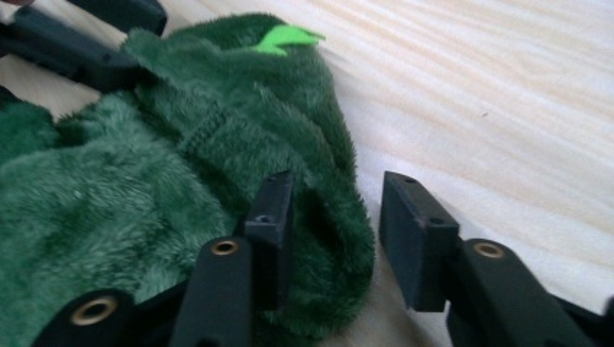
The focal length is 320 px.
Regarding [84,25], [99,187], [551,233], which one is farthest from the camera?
[84,25]

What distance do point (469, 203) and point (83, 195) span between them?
12.1cm

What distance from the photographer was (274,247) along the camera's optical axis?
6.6cm

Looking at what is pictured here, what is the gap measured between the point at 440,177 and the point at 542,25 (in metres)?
0.092

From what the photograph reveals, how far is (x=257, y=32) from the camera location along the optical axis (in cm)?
11.7

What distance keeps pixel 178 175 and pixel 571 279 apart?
123mm

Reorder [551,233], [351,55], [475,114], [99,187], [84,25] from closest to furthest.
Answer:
1. [99,187]
2. [551,233]
3. [475,114]
4. [351,55]
5. [84,25]

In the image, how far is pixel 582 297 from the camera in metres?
0.096

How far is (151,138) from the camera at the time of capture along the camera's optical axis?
93 mm

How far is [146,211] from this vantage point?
0.273 ft

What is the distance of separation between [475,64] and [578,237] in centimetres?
7.9

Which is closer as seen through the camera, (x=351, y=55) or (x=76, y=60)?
(x=76, y=60)

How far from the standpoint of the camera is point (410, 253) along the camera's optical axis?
7.4 centimetres

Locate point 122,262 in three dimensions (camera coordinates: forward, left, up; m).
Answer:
(0.077, 0.045, -0.022)

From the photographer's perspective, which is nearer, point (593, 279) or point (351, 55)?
point (593, 279)

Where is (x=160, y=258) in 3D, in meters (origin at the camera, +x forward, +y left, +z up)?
(0.079, 0.037, -0.021)

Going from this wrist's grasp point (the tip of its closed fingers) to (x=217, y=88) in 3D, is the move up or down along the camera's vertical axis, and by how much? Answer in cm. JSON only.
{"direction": "up", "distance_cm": 3.0}

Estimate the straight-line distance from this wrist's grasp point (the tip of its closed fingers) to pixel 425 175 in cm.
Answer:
3.7

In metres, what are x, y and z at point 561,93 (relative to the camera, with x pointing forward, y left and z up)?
(0.126, -0.102, 0.032)

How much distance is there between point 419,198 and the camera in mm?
78

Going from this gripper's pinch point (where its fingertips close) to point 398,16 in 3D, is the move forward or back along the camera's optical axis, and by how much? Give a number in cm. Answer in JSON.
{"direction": "forward", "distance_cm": 4.4}

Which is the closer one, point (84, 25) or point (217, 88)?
point (217, 88)

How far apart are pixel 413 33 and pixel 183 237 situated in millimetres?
136

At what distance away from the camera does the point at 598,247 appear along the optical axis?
0.100 m

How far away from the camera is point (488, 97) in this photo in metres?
0.129

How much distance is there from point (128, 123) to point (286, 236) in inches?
2.44

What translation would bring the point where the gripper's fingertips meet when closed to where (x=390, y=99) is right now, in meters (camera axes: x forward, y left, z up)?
(0.024, -0.027, 0.039)
